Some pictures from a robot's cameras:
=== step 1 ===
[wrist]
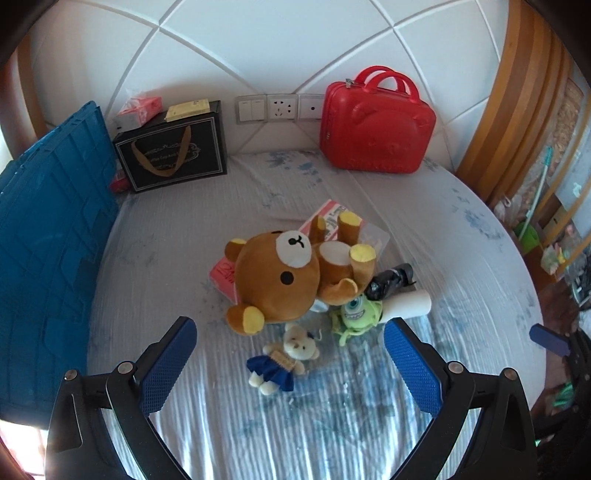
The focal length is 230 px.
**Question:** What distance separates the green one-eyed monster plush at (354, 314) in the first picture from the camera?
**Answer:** Approx. 315 mm

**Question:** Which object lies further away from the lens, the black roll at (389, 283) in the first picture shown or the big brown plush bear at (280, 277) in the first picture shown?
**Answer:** The black roll

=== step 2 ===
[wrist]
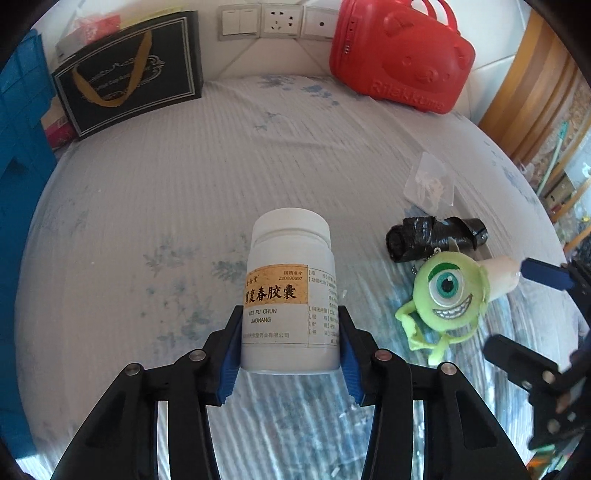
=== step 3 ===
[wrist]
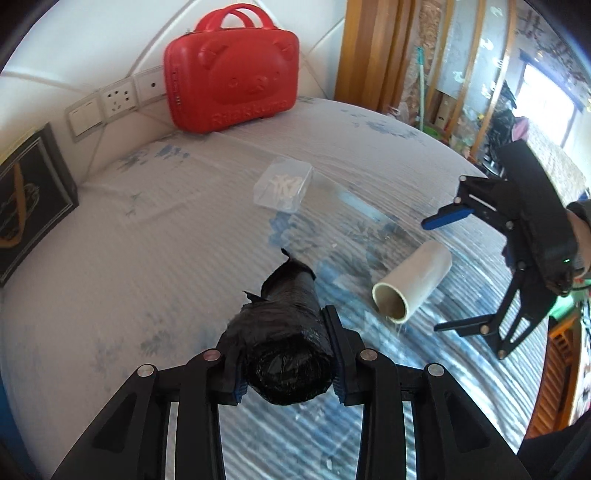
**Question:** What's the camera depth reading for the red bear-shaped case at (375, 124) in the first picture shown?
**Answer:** Approx. 448 mm

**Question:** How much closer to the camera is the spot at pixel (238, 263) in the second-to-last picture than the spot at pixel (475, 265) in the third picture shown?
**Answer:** 73 mm

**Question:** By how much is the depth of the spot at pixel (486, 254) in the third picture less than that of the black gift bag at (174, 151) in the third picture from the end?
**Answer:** 184 mm

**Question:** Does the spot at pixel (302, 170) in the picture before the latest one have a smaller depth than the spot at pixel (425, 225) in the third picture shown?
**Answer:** Nope

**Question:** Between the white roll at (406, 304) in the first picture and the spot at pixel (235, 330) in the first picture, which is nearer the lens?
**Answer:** The spot at pixel (235, 330) in the first picture

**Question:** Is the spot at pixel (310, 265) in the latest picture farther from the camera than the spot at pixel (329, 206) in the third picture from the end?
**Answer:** Nope

